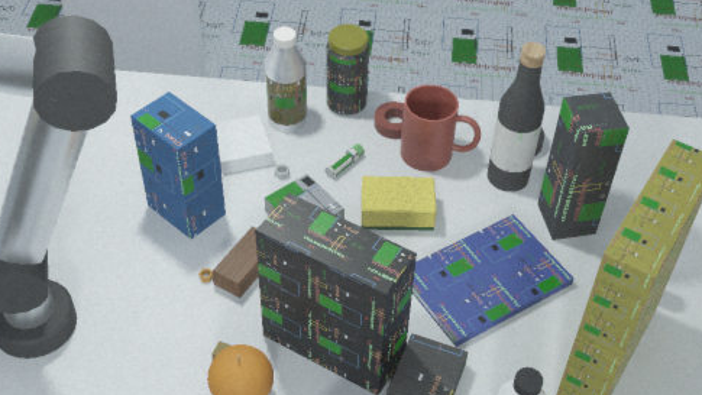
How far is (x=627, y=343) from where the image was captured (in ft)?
3.380

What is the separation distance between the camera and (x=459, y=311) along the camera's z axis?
1241 mm

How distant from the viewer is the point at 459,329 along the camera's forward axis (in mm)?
1224

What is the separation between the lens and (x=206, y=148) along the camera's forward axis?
1244 mm

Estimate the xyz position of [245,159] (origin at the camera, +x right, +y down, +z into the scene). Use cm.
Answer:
(-14.6, -5.2, 139.8)

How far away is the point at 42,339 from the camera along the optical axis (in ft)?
3.870

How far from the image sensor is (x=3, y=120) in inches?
57.79

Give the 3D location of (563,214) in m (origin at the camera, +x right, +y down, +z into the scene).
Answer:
(0.279, 0.023, 1.301)

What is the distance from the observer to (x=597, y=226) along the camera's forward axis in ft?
4.378

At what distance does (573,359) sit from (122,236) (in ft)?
1.989

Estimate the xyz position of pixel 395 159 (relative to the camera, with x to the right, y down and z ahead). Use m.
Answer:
(0.065, -0.054, 1.434)

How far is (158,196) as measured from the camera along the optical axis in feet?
4.330

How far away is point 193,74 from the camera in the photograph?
2656 mm
